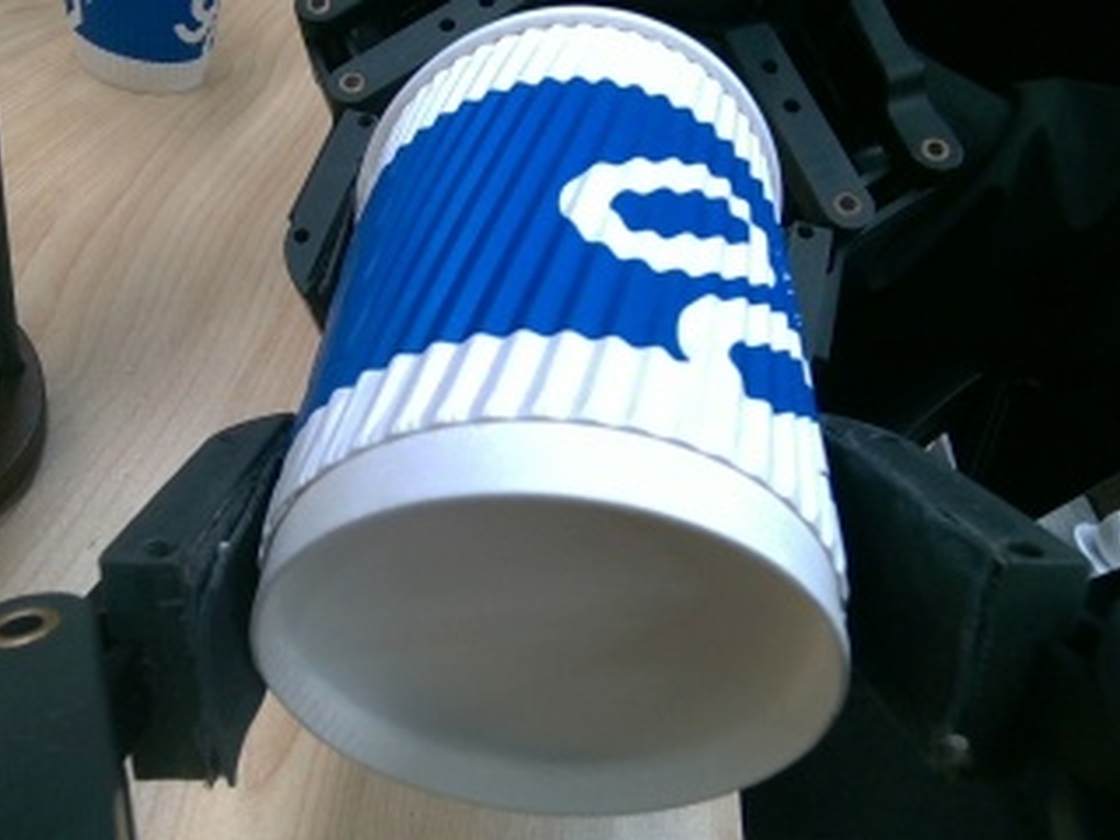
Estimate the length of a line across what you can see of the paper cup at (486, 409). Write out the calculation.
Real size ≈ 4.9 cm
Opposite edges: (302, 409), (813, 409)
Apparent size = 813 − 302 = 511 px
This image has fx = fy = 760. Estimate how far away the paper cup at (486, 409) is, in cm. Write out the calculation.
Distance = focal length × real size ÷ apparent size = 760 × 4.9 ÷ 511 = 7.3 cm
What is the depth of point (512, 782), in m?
0.08
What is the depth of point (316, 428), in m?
0.07
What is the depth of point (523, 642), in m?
0.07
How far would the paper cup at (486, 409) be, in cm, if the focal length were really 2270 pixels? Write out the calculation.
Distance = focal length × real size ÷ apparent size = 2270 × 4.9 ÷ 511 = 21.8 cm
